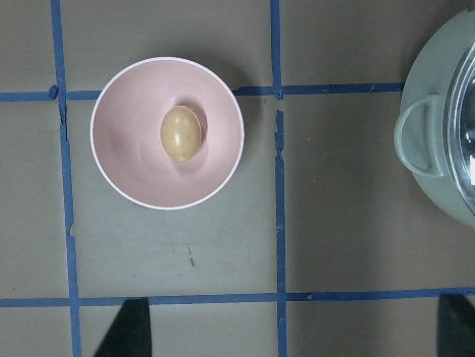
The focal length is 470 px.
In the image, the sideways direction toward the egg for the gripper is left.
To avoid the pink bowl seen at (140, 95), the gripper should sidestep right.
